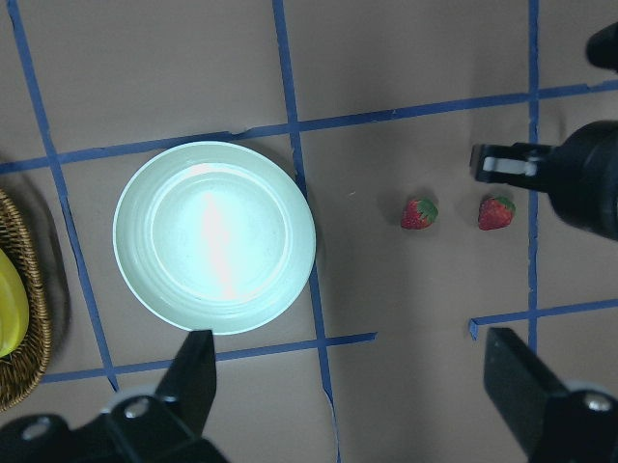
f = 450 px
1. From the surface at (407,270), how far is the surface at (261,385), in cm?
21.2 centimetres
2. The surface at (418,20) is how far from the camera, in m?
0.423 metres
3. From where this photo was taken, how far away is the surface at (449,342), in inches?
20.2 inches
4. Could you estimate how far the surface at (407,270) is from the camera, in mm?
488 millimetres
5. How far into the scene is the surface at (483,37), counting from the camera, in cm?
42.9 centimetres
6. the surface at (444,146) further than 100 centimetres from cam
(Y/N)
N
